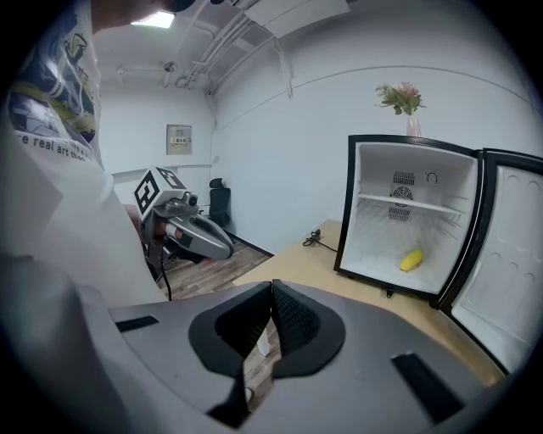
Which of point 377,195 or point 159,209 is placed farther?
point 377,195

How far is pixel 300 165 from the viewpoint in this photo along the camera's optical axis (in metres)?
1.191

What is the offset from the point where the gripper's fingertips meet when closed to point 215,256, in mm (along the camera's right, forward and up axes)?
(-73, 62, -3)

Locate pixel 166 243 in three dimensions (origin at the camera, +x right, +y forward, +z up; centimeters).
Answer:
(-17.7, 17.7, -4.4)

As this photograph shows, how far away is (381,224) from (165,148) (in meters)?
2.721

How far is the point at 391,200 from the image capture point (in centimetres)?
30.5

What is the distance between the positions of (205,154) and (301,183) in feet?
6.381

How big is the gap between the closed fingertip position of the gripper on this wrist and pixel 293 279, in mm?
387

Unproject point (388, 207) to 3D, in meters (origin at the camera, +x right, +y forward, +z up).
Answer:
(0.473, 0.423, 0.041)

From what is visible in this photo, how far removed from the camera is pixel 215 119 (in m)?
2.003

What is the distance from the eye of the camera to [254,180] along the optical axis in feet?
5.405

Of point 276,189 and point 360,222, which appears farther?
point 276,189

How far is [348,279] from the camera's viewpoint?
412 mm

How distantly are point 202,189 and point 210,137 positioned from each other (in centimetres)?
100.6

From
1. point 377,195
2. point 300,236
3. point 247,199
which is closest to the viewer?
point 377,195

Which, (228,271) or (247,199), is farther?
(247,199)

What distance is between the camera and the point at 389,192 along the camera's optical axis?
1.328 ft

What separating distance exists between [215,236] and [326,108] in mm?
1324

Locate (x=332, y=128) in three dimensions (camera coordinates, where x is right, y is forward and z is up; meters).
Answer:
(0.505, 0.909, 0.756)

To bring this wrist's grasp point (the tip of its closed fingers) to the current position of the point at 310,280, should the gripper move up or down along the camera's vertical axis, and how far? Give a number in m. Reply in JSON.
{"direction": "down", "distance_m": 0.178}

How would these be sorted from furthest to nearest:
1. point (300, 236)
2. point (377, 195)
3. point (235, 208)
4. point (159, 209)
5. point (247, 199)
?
1. point (235, 208)
2. point (247, 199)
3. point (300, 236)
4. point (377, 195)
5. point (159, 209)

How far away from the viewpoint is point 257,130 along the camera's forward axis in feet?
4.692

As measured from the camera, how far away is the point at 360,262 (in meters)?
0.418

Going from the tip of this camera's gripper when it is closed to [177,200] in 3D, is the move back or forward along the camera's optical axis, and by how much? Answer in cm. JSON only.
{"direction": "forward", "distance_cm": 7.5}

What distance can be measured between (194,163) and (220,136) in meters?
0.663

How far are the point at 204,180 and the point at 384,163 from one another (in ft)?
8.417

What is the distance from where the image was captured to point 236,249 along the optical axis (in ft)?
6.728
